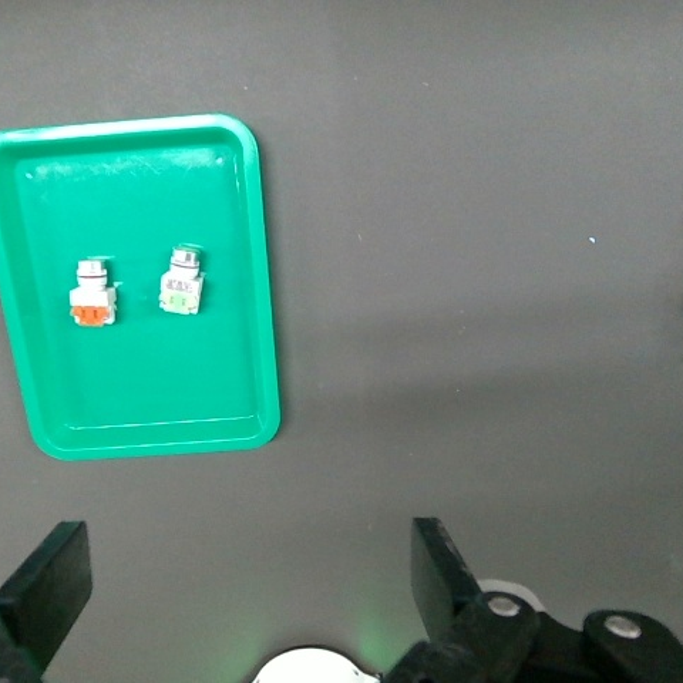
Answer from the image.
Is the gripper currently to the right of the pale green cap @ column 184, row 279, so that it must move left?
Yes

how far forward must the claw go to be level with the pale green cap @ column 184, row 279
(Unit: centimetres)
38.0

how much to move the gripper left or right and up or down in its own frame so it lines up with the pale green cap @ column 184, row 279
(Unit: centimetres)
left by 9.0 / up by 9.5

